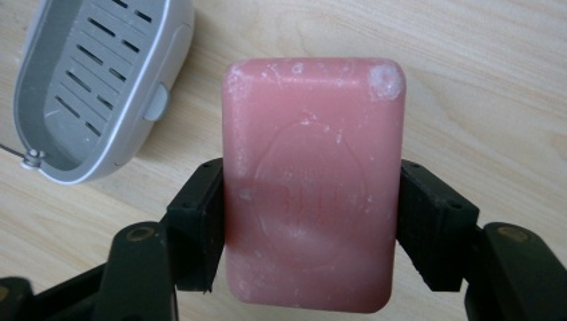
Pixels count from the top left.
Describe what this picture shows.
A pink bar of soap sits between two black gripper fingers above a light wood surface, with a grey slotted dish at the upper left.
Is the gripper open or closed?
The gripper is closed around the object, with its jaws held apart by it.
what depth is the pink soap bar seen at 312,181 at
roughly 7.8 cm
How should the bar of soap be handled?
Grip firmly but gently; it may be slippery.
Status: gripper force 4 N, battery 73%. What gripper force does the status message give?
4 N
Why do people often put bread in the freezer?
Freezing bread slows staling and mould, so it keeps for longer.
